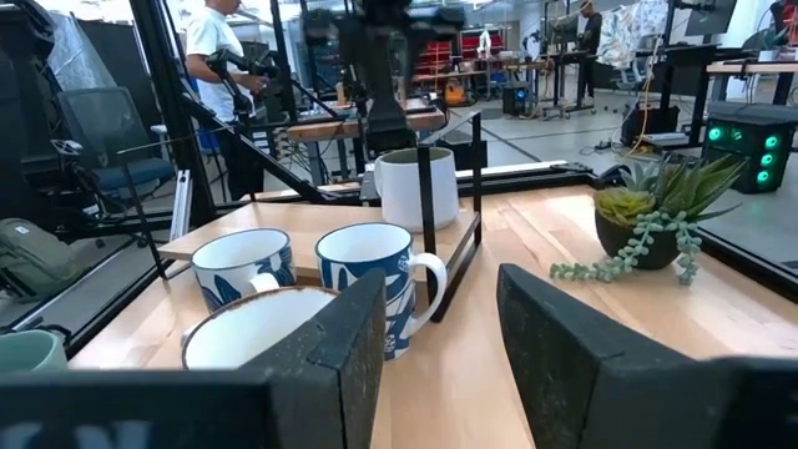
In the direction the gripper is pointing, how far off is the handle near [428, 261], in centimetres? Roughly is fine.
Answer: 20 centimeters
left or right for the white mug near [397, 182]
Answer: Left
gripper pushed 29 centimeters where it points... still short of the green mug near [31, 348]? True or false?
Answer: False
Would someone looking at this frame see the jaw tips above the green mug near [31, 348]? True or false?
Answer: True
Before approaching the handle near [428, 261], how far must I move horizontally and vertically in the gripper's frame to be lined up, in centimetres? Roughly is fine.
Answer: Right: 1 centimeter / down: 9 centimeters
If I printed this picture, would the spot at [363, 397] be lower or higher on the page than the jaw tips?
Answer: Lower
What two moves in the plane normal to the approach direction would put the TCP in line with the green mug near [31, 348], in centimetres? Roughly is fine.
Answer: Left: 26 centimeters / down: 12 centimeters
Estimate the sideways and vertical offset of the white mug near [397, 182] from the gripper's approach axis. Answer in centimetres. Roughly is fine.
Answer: Left: 1 centimeter / down: 6 centimeters
